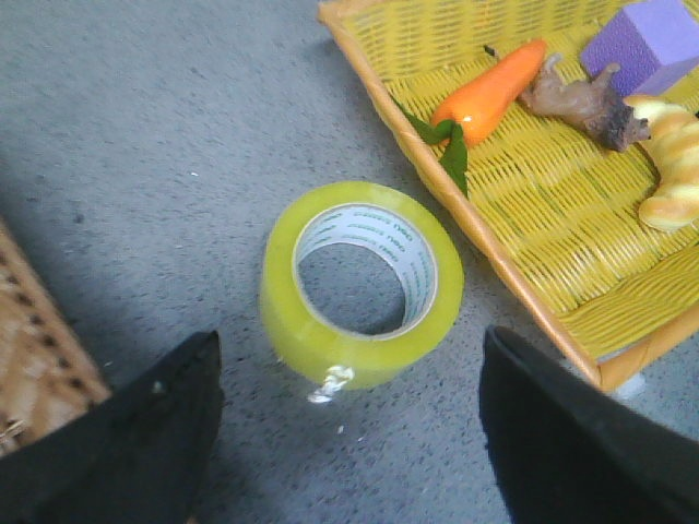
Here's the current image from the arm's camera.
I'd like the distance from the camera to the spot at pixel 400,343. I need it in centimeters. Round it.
~28 centimeters

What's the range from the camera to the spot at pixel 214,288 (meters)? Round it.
~0.32 meters

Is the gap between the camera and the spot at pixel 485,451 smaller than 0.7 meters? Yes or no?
yes

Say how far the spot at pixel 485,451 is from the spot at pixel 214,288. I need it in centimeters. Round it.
~18 centimeters

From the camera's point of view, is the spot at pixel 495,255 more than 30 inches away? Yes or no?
no

